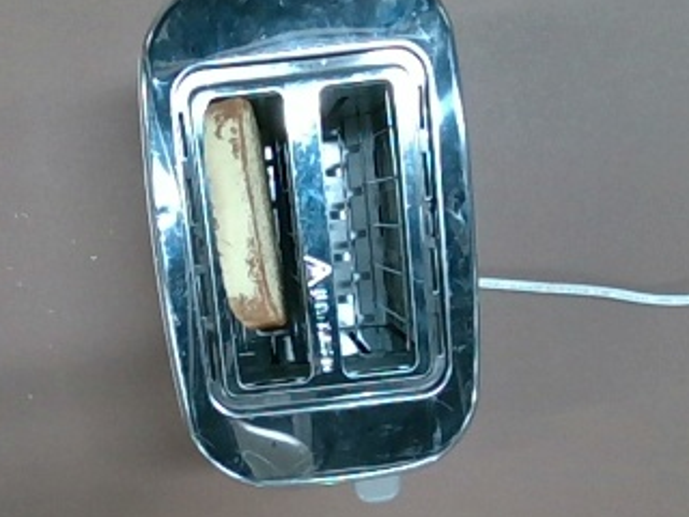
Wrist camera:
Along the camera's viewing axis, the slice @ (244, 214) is 402 millimeters out.
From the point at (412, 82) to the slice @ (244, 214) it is 99 millimeters.
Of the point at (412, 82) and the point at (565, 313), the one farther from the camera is the point at (565, 313).
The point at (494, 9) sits 590 millimeters from the camera.
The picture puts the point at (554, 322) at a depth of 606 millimeters.
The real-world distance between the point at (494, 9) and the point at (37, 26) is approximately 304 millimeters.
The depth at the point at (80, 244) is 568 millimeters.
